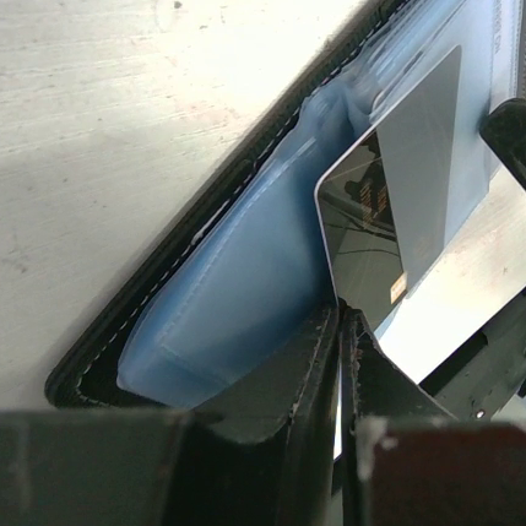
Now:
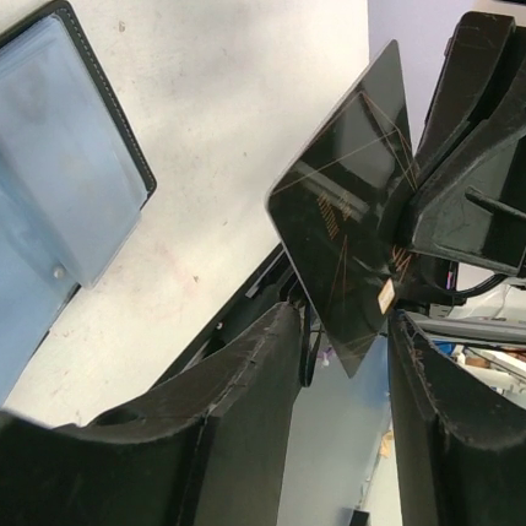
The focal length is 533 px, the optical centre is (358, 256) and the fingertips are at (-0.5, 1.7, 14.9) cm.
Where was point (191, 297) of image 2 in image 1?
[492, 289]
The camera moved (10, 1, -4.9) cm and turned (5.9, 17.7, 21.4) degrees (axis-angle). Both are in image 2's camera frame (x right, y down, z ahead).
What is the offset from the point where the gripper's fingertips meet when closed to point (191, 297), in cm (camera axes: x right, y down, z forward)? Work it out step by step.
Same point in image 1: (492, 289)
Lens distortion: small
Without the rotation = (492, 289) rotated by (-5.9, -17.7, -21.4) degrees = (341, 322)
Shift in x = 341 - 191 = 150 px
Pixels from centre = 341 - 358 = -17 px
Depth = (focal length · move right - pixels from centre · move ahead) / shift = (533 · 10 - (-17) · (-4.9)) / 150 = (5330 - 83.3) / 150 = 5246.7 / 150 = 35.0 cm
Right of the camera = (x - centre x) · depth / focal length = (191 - 358) · 35.0 / 533 = -11.0 cm
Down from the camera = (y - centre y) · depth / focal length = (297 - 256) · 35.0 / 533 = 2.7 cm
From the fingertips = (right, down, depth) - fingertips = (-11.0, 2.7, 35.0) - (-0.5, 1.7, 14.9) = (-10.5, 1.0, 20.1) cm
If I closed now, would that point be between the fingertips? no
